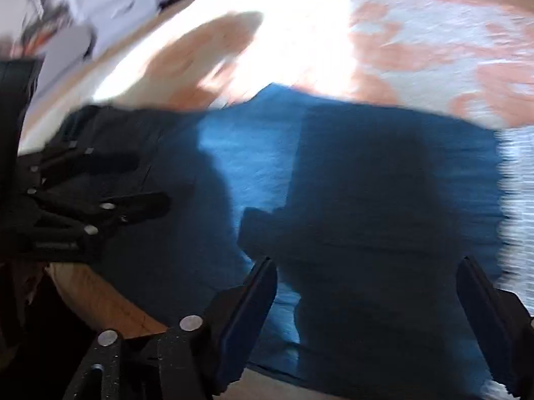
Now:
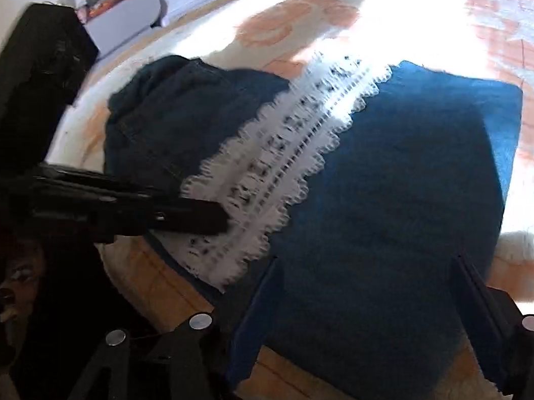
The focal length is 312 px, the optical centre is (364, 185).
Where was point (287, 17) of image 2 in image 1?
[190, 48]
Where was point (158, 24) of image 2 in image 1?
[89, 54]
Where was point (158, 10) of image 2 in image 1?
[89, 40]
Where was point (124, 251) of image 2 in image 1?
[69, 272]
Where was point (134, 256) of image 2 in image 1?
[76, 275]
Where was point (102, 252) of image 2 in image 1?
[53, 276]
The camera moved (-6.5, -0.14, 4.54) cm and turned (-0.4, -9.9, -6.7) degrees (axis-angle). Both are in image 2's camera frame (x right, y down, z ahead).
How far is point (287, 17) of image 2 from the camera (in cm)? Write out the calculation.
In image 1: (190, 48)
Lens distortion: too large to triangulate
Estimated depth ≈ 43.8 cm
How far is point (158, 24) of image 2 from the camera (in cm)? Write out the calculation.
In image 1: (89, 54)
Lens distortion: too large to triangulate
Estimated depth ≈ 109.8 cm
